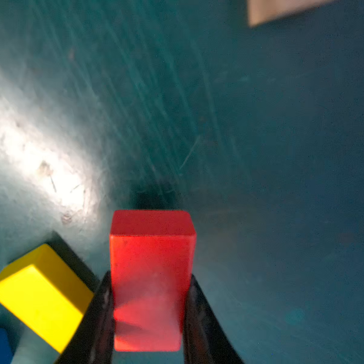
- For this image, determine the depth of the yellow bar at <40, 296>.
- Around 85 millimetres.
- Which is nearest the camera out of the spot at pixel <123, 14> and the spot at pixel <239, 115>?
- The spot at pixel <123, 14>.
- What is the true 3D distance from the yellow bar at <40, 296> to the spot at pixel <172, 55>?
- Around 111 millimetres.
- Identify whichever of the spot at pixel <236, 341> and the red bar at <151, 252> lies farther from the camera.
- The spot at pixel <236, 341>.
- Is the spot at pixel <88, 192> farther from the camera than the spot at pixel <239, 331>, or is it the other way around?
- The spot at pixel <239, 331>.
- How far is the spot at pixel <17, 260> from me, looking through this camera?
- Around 86 millimetres.
